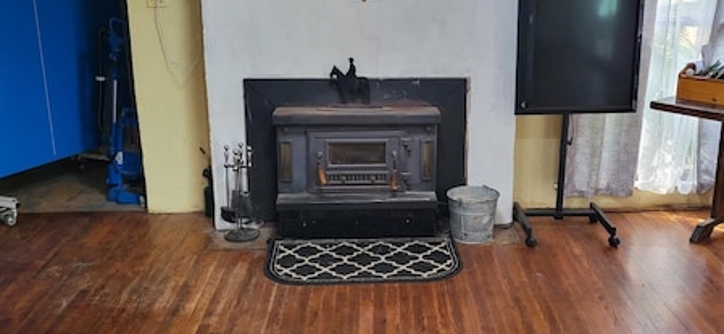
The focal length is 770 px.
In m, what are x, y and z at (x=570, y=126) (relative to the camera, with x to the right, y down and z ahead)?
(1.08, -0.21, 3.93)

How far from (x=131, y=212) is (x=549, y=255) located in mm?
2250

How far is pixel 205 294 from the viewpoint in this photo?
3256mm

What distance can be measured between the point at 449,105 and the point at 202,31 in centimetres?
128

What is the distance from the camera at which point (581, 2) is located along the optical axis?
3473 mm

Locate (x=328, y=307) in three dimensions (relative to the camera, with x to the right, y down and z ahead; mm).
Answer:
(-135, 564, 3107)

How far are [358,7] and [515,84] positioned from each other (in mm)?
854

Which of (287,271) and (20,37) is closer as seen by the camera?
(287,271)

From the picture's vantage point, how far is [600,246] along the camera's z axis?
146 inches

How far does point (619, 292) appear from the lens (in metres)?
3.22

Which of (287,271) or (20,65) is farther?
(20,65)

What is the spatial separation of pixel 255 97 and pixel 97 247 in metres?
1.05

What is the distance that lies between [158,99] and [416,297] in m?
1.80

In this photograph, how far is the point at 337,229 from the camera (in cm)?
377

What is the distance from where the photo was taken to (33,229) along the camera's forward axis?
400 centimetres

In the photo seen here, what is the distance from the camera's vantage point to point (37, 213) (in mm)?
4249

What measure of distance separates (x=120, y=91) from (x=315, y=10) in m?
1.53

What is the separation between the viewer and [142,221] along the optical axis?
4.11 meters

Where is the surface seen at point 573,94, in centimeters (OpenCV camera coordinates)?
(100, -34, 359)

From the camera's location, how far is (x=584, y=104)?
141 inches
